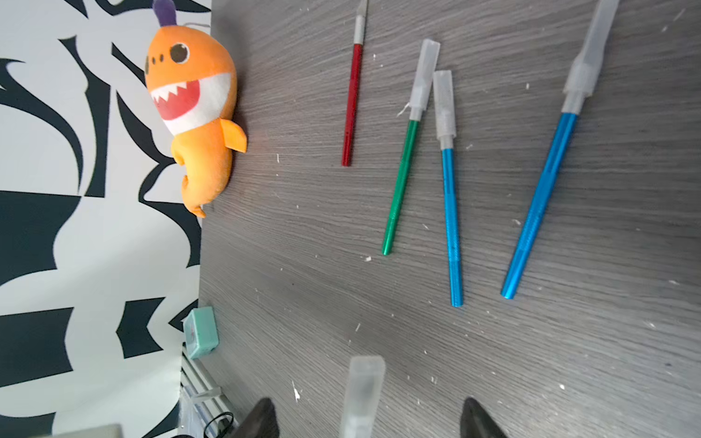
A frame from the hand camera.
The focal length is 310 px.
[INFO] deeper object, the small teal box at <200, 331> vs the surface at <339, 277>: the small teal box at <200, 331>
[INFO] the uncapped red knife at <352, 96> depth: 10.9 in
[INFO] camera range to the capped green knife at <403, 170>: 9.0 in
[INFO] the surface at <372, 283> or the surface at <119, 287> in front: the surface at <372, 283>
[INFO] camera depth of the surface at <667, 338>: 4.9 in
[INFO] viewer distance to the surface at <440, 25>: 8.6 in
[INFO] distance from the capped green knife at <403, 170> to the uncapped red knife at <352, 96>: 3.5 in
